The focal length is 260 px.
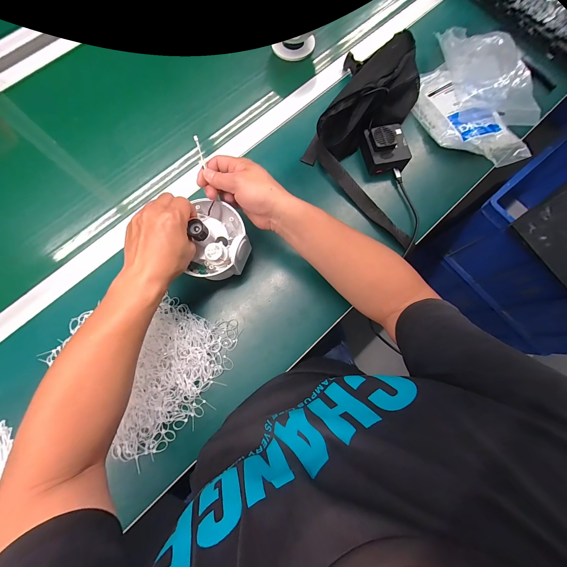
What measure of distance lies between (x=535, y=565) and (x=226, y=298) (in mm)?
399

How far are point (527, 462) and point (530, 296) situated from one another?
2.463 feet

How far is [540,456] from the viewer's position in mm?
159

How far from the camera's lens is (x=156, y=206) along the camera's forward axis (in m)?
0.319

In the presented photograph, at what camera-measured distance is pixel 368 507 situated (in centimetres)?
16.8

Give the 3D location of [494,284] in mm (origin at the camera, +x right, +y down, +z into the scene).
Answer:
(652, 5, 803)

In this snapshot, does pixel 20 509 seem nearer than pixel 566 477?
No

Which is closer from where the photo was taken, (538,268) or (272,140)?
(272,140)

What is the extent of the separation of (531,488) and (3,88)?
97.2cm

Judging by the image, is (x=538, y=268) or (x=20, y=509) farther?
(x=538, y=268)

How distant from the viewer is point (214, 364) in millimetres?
409

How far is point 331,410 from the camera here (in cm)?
26.2

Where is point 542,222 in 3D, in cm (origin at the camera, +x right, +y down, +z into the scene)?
(63.6, -15.1, 63.9)

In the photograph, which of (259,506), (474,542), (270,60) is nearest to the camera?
(474,542)

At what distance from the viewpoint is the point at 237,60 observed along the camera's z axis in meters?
0.557

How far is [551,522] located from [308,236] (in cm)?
30.3

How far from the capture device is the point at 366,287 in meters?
0.361

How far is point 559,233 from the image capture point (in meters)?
0.608

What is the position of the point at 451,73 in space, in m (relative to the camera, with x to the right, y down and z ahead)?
(0.331, -0.414, 0.511)

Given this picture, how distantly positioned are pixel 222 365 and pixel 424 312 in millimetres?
299

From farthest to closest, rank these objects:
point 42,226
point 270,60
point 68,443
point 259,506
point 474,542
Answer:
point 42,226 → point 270,60 → point 68,443 → point 259,506 → point 474,542

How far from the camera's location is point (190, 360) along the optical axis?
0.396 metres

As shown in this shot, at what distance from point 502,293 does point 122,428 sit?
101.0 centimetres
